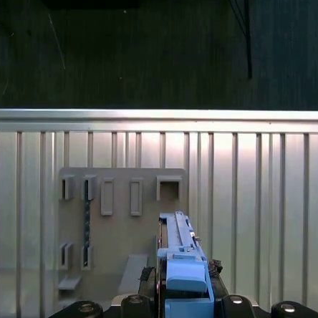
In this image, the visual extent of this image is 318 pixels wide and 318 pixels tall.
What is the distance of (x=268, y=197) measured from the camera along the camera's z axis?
46.4 cm

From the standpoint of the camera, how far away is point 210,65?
4.178 feet

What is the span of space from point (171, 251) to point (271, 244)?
1.205 feet

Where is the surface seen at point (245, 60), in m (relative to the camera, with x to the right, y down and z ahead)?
(0.390, -0.444, 1.271)

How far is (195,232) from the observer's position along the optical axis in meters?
0.464

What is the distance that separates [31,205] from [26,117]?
14.4cm

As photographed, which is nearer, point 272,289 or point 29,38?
point 272,289

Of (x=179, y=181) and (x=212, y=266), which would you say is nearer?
(x=212, y=266)

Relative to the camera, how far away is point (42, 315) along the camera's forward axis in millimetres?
467

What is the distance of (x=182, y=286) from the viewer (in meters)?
0.120

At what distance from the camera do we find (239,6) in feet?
4.170

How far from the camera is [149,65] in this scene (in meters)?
1.280

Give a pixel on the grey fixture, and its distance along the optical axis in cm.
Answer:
[113, 230], 45.6 cm

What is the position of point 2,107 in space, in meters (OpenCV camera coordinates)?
(-0.715, -0.234, 1.295)

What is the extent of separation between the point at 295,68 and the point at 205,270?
1369 mm

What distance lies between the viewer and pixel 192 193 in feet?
1.528

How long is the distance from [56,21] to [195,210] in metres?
1.215

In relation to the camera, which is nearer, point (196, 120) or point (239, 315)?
point (239, 315)
